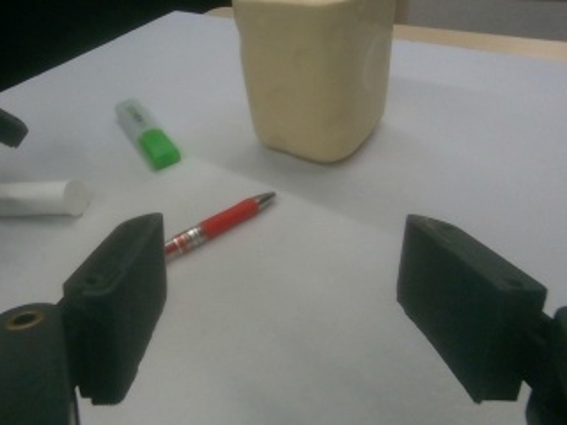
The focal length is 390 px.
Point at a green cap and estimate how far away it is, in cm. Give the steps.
Position in the image: (158, 146)
Edges: (145, 155), (171, 140)
Size in pixels = √((171 - 145)² + (155 - 140)²) = 30 px
Actual size ≈ 2.4 cm
Depth = focal length · actual size / size in pixels = 390 · 2.4 / 30 = 31.2 cm
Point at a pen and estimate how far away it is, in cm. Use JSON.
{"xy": [188, 239], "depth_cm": 23.5}
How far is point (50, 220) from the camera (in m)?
0.282
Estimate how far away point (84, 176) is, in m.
0.318
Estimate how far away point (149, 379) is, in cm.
18.4
